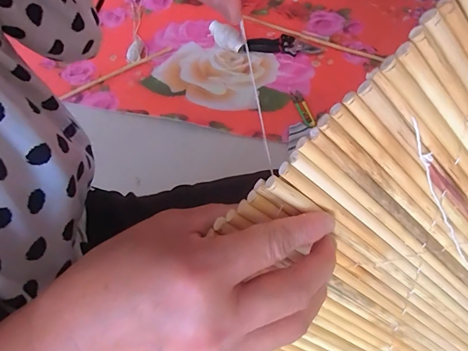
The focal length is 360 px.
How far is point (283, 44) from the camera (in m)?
0.954
